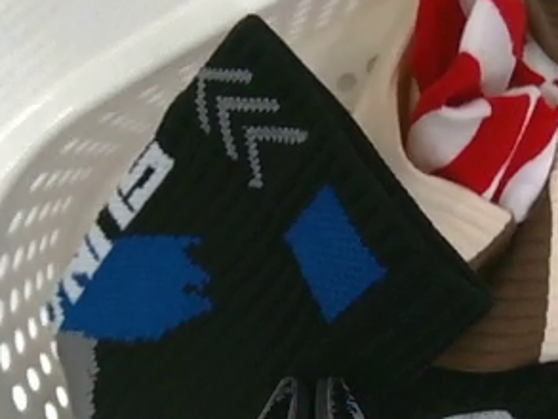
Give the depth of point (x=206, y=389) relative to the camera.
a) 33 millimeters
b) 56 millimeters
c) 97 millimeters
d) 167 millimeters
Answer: d
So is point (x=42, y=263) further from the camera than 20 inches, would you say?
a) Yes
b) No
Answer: b
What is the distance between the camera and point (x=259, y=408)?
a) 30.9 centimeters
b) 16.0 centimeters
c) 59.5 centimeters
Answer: b
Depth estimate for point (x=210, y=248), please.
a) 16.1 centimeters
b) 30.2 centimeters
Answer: a
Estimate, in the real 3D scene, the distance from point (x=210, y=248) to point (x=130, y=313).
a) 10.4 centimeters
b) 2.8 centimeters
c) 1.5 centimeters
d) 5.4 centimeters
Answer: b
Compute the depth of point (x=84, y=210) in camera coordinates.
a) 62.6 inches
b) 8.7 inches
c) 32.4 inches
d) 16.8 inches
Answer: b
